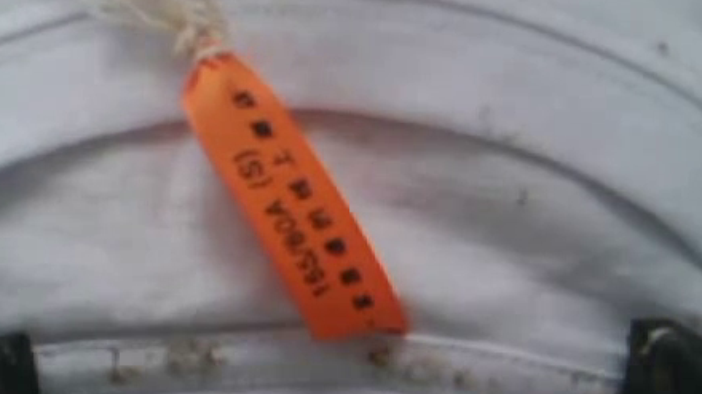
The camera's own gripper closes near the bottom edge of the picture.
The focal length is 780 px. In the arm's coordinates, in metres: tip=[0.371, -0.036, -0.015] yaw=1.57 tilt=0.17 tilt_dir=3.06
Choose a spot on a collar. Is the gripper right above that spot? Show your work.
Collar: pixel (340, 378)
Where the gripper would land: (331, 386)
Error right in the image ≈ 0.001 m
Error up in the image ≈ 0.002 m
Image right, in the arm's axes = (cos(yaw), sin(yaw)) = (cos(1.57), sin(1.57)) = (0.001, 1.000)
Image up, in the arm's axes = (-sin(yaw), cos(yaw)) = (-1.000, 0.001)
Move = error right × image right + error up × image up = 0.001 × (0.001, 1.000) + 0.002 × (-1.000, 0.001) = (-0.002, 0.001) m
Target = tip + move = (0.371, -0.036) + (-0.002, 0.001) = (0.369, -0.035) m
Distance to move = √((-0.002)² + 0.001²) = 0.002 m
Lined up (within 0.02 m)? 0.002 < 0.02, so yes
